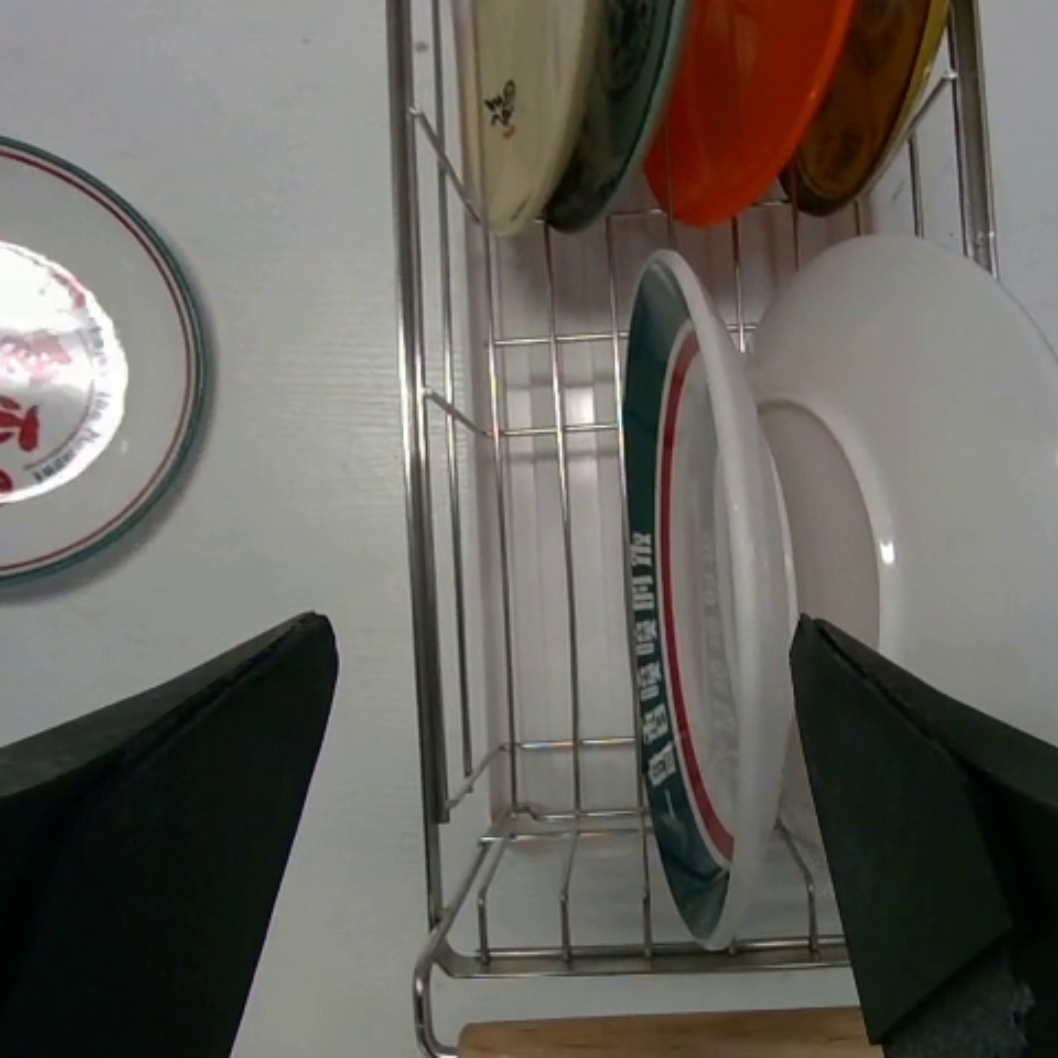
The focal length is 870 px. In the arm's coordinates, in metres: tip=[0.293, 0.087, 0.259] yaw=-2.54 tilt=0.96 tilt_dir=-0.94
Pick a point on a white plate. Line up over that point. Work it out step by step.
White plate: at (973, 508)
Where the gripper would land: (611, 615)
Offset right in the picture ~ 0.086 m
Offset up in the picture ~ 0.027 m
Picture right, in the arm's axes = (cos(yaw), sin(yaw)) = (cos(-2.54), sin(-2.54)) = (-0.824, -0.566)
Picture up, in the arm's axes = (-sin(yaw), cos(yaw)) = (0.566, -0.824)
Move = offset right * picture right + offset up * picture up = 0.086 * (-0.824, -0.566) + 0.027 * (0.566, -0.824) = (-0.056, -0.071) m
New position = tip + move = (0.293, 0.087) + (-0.056, -0.071) = (0.237, 0.016) m
Length of the move = sqrt((-0.056)**2 + (-0.071)**2) = 0.090 m
Lined up already (within 0.02 m)? 0.090 >= 0.02, so no
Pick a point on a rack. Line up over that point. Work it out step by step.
Rack: at (422, 549)
Where the gripper would land: (611, 615)
Offset right in the picture ~ -0.051 m
Offset up in the picture ~ 0.021 m
Picture right, in the arm's axes = (cos(yaw), sin(yaw)) = (cos(-2.54), sin(-2.54)) = (-0.824, -0.566)
Picture up, in the arm's axes = (-sin(yaw), cos(yaw)) = (0.566, -0.824)
Move = offset right * picture right + offset up * picture up = -0.051 * (-0.824, -0.566) + 0.021 * (0.566, -0.824) = (0.054, 0.012) m
New position = tip + move = (0.293, 0.087) + (0.054, 0.012) = (0.347, 0.099) m
Length of the move = sqrt(0.054**2 + 0.012**2) = 0.055 m
Lined up already (within 0.02 m)? 0.055 >= 0.02, so no
